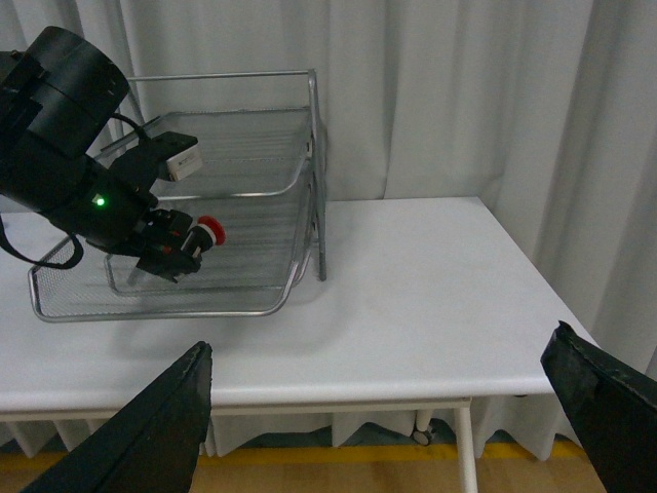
For the log: distance between the surface at (369, 222) and the surface at (458, 83)? Answer in centimeters.
About 27.2cm
For the log: distance between the surface at (567, 196) and the surface at (474, 133)? Answer in centimeters.
About 21.9cm
For the log: distance between the surface at (385, 247) and the surface at (375, 128)? Answer in centimeters.
About 21.2cm
From the camera's point of view, is the surface at (567, 196) more than 30cm away? Yes or no?
Yes
Find the distance between the surface at (369, 222) and the camera. Answer in centimeters.
About 72.8cm
From the camera, how far is the surface at (458, 83)? Answer in centimeters.
About 67.0cm
At what distance from the camera does the surface at (176, 385) appear? Answer in centimeters.
About 8.1cm
Estimate depth: the surface at (385, 247). Answer in centimeters.
About 65.4cm
